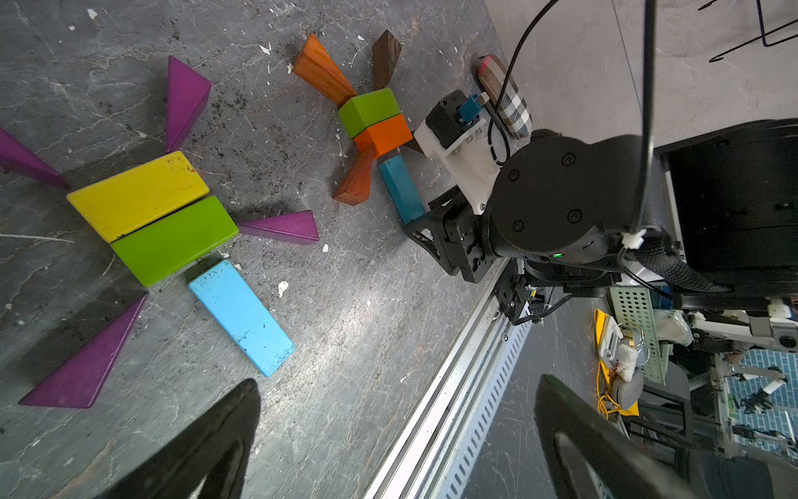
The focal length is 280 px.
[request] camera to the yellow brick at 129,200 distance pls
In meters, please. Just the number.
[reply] 0.163
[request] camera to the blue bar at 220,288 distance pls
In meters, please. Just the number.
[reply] 0.198
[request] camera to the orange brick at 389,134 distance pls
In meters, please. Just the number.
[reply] 0.303
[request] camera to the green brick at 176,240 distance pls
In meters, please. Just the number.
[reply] 0.174
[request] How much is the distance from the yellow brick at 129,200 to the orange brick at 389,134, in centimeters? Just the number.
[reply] 22.1
